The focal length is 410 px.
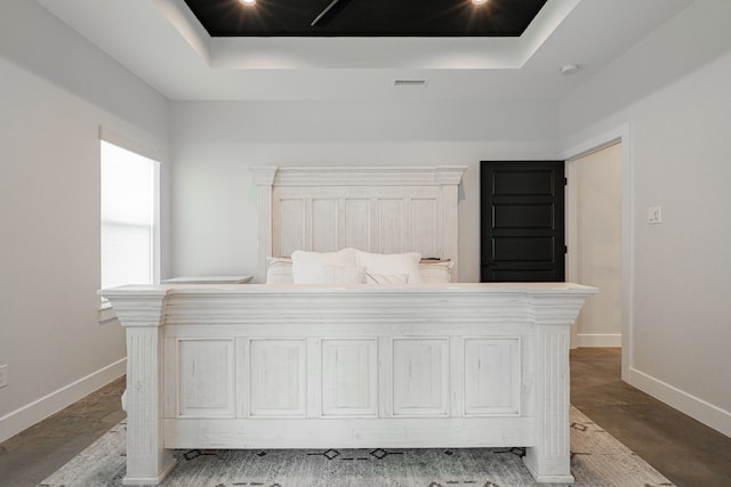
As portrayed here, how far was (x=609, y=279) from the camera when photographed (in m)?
4.45

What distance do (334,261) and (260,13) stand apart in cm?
206

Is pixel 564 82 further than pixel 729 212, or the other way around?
pixel 564 82

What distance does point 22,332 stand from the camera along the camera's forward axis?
8.27ft

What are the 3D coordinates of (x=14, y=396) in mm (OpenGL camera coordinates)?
(-2102, -916, -2436)

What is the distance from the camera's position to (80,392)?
3.00 meters

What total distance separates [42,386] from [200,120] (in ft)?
9.56

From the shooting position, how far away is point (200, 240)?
4465 millimetres

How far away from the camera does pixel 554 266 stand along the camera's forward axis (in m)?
4.35

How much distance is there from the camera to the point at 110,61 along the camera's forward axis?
3.38 meters

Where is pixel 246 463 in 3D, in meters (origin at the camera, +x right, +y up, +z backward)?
(-0.59, -1.09, -2.02)

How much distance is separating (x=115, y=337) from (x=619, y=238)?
16.7 ft

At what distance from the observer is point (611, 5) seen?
2.63 m

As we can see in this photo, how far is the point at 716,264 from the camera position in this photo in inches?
99.4

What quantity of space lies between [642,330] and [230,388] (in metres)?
3.08

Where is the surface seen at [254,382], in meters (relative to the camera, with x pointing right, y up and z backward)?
(-0.51, -0.64, -1.88)

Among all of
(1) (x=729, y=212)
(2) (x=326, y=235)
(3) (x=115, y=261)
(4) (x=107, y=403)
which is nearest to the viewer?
(1) (x=729, y=212)

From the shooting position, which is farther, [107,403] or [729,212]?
[107,403]

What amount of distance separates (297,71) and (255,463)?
3.08m

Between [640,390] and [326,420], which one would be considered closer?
[326,420]

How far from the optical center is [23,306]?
8.30ft

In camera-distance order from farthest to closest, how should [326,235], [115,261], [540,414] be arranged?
[326,235], [115,261], [540,414]

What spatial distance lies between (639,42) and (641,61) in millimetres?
145
